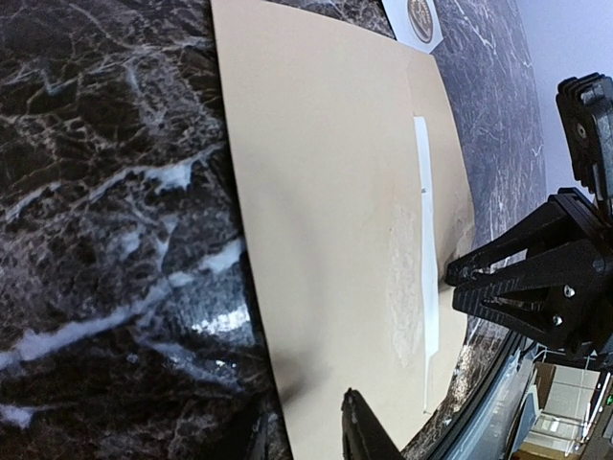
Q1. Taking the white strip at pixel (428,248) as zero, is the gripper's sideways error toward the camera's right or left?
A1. left

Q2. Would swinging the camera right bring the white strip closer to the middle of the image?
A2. yes

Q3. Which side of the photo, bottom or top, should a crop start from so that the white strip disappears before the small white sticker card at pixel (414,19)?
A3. bottom

